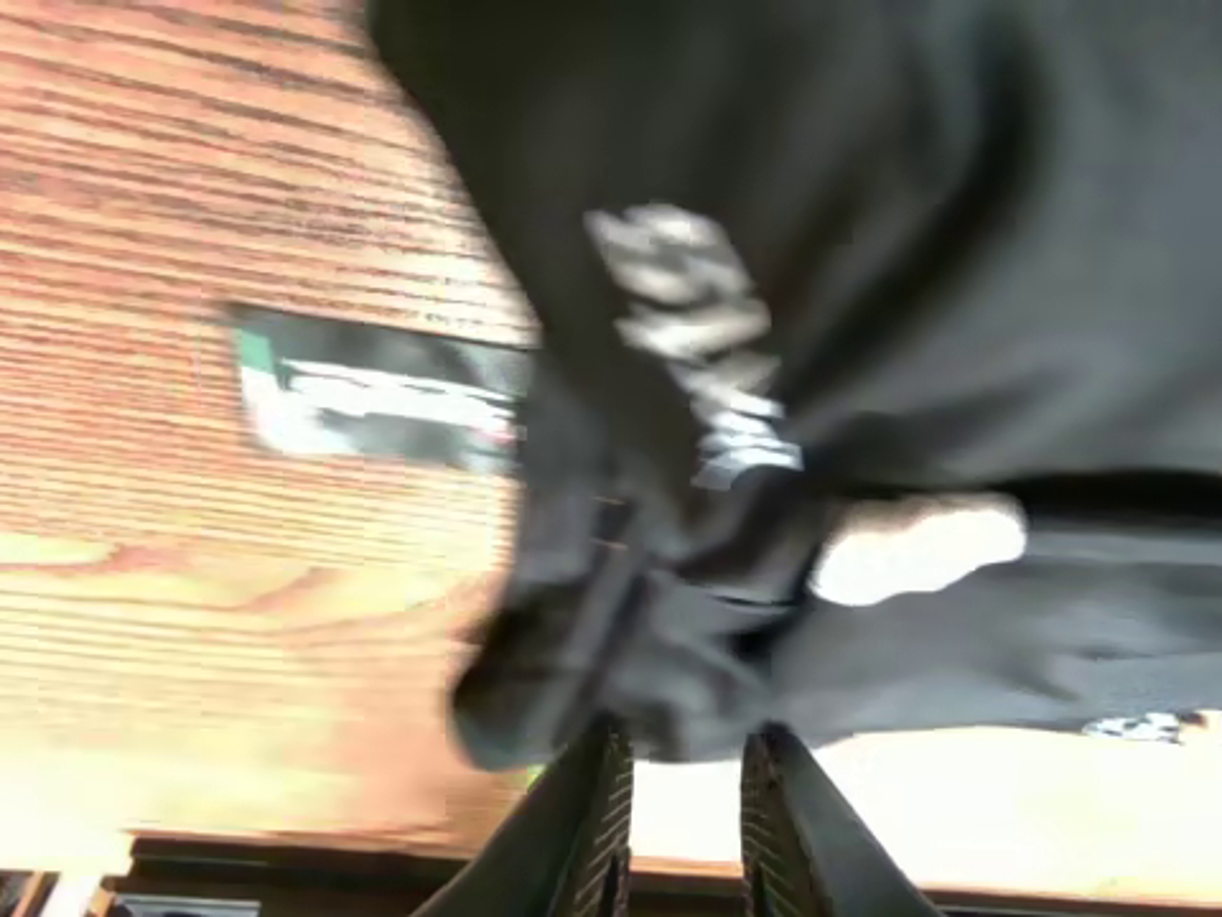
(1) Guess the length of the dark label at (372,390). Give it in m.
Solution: 0.043 m
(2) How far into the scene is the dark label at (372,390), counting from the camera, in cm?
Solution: 13.4 cm
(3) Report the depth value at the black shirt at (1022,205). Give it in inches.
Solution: 4.1 in
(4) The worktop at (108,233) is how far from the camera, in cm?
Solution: 11.2 cm
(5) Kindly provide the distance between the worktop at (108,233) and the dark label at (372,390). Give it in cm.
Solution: 4.1 cm
